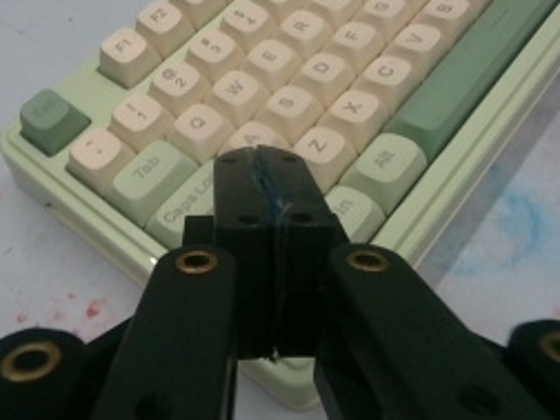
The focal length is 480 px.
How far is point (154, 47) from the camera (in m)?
0.182
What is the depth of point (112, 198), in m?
0.153
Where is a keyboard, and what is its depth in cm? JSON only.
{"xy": [372, 61], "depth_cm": 16.9}
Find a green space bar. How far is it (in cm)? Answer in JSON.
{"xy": [434, 114], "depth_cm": 14.8}
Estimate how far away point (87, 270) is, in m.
0.174
